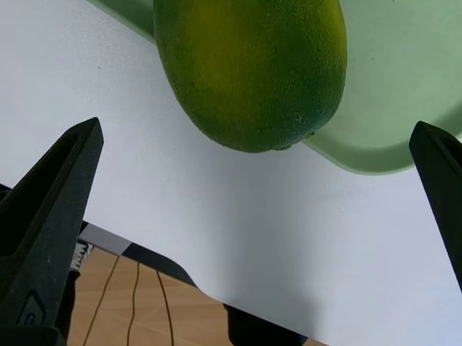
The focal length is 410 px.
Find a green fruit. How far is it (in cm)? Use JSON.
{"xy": [248, 18], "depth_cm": 11.4}
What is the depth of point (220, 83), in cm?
12.3
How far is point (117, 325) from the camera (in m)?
1.664
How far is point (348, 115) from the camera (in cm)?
20.4
